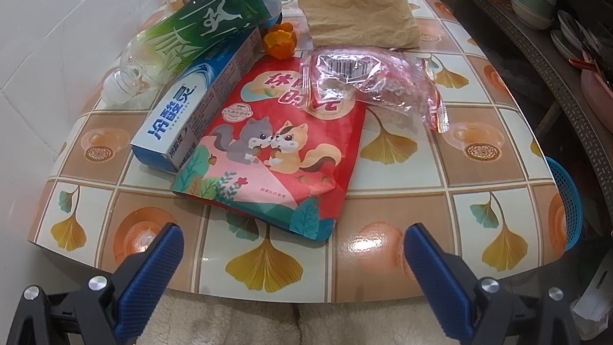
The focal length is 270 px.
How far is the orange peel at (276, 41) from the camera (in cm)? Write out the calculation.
True size ≈ 4.1 cm
Opposite edges: (262, 41), (297, 41)
Size in the image = 297 − 262 = 35 px
Depth = focal length × true size ÷ size in the image = 270 × 4.1 ÷ 35 = 31.6 cm
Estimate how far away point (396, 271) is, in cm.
16.6
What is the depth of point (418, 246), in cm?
9.4
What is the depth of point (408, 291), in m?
0.16
